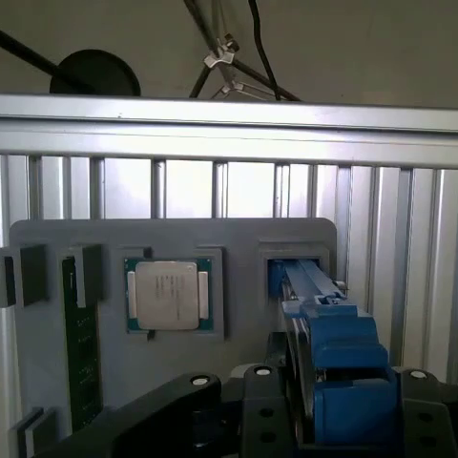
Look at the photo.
If the square silver chip at (166, 283) had been mistakenly moved to exactly where the blue bracket is, which way would it need to go back in the image, left or right?
(A) left
(B) right
-> A
Which way should the gripper drift, right or left, to bump into the blue bracket?
(A) right
(B) left
-> A
If you rotated this photo by 180 degrees, would the blue bracket be the higher of the two, compared with the square silver chip at (166, 283)?
(A) no
(B) yes
-> B
